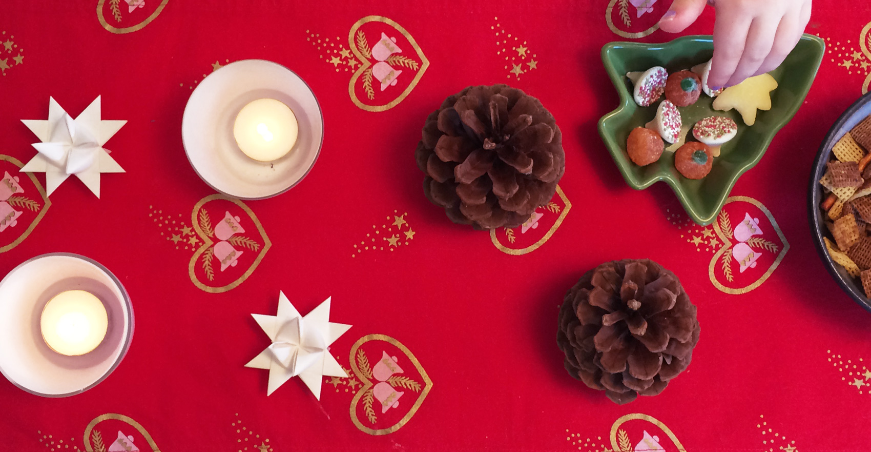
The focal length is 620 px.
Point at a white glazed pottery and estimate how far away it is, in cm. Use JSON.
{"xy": [221, 119], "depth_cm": 35.4}
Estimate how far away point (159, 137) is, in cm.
36.9
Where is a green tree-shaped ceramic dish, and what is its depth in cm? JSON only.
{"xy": [734, 149], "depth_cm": 36.6}
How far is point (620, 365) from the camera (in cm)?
32.2
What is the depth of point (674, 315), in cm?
32.3
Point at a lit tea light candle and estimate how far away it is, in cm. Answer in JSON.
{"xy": [74, 323], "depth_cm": 34.3}
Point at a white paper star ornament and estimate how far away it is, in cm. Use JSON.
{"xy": [298, 346], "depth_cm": 36.0}
